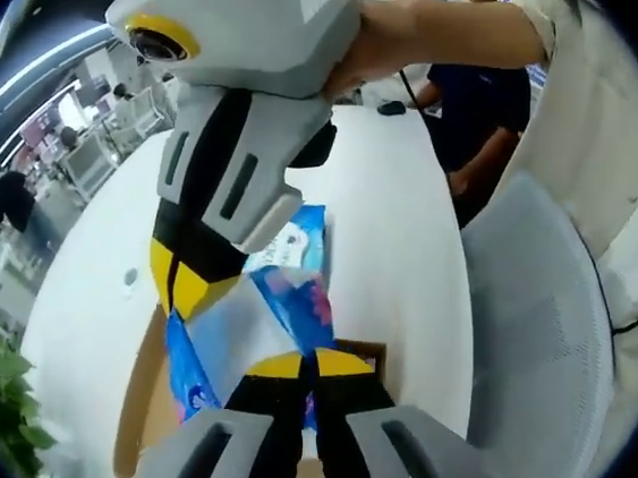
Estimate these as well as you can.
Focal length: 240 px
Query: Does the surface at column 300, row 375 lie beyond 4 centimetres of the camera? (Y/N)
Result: Y
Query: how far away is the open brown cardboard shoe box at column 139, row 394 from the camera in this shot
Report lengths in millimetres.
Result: 205 millimetres
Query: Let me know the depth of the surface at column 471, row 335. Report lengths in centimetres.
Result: 25.2 centimetres
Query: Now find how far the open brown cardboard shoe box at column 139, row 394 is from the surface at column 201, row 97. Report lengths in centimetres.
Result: 35.8 centimetres
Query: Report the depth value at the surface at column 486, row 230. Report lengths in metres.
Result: 0.306 metres
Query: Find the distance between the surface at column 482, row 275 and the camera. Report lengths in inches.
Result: 11.8 inches
